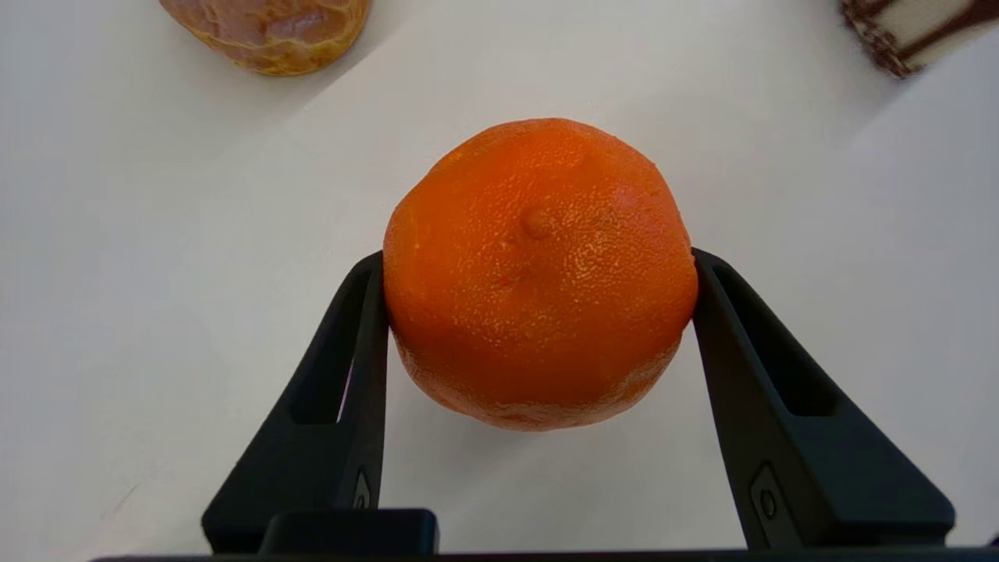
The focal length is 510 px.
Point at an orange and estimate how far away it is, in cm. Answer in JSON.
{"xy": [542, 275], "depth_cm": 8.8}
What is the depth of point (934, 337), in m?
0.204
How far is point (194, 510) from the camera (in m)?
0.185
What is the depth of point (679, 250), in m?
0.100
